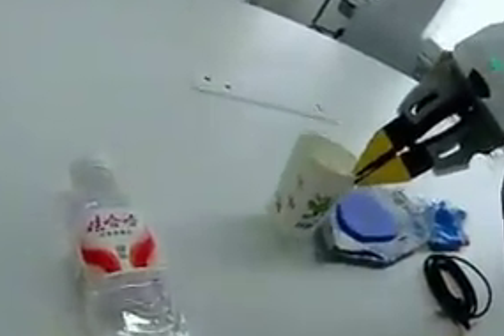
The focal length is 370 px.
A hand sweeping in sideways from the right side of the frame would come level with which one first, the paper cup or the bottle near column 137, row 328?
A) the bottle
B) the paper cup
B) the paper cup
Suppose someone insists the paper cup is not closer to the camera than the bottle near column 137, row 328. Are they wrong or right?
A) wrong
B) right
B) right
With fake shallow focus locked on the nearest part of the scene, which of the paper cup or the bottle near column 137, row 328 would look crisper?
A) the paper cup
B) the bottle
B) the bottle
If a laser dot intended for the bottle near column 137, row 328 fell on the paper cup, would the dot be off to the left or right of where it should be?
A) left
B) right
B) right
